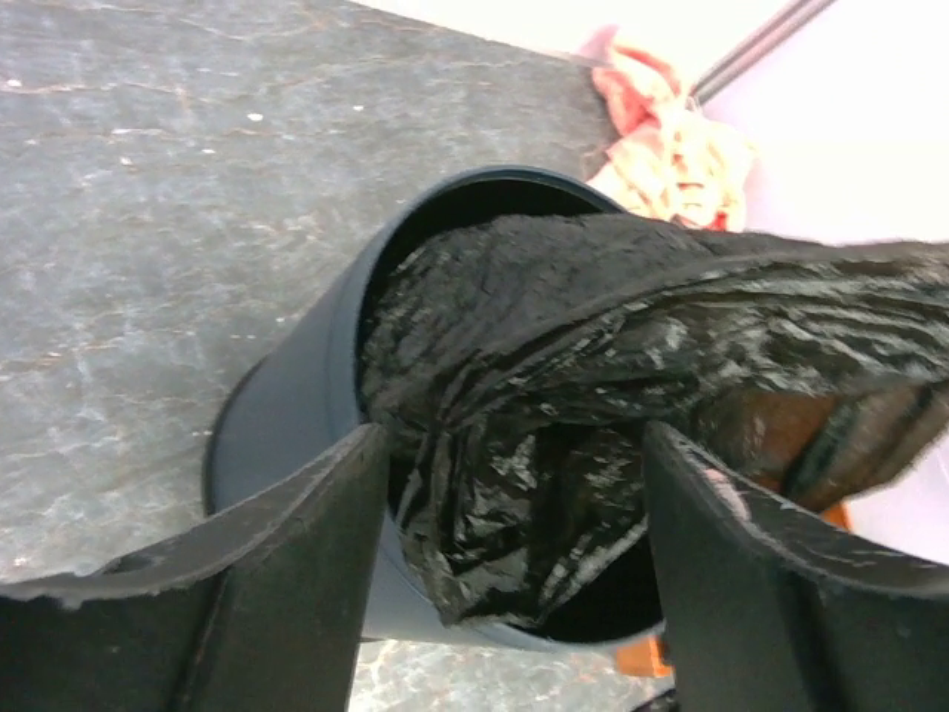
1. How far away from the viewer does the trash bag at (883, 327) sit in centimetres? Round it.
About 16 centimeters from the camera.
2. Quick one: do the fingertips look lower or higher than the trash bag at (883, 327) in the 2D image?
In the 2D image, the fingertips appear lower than the trash bag at (883, 327).
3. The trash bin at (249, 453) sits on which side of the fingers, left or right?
Left for the trash bin at (249, 453).
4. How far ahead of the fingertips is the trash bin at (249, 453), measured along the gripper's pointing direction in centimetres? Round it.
Around 11 centimeters to go.
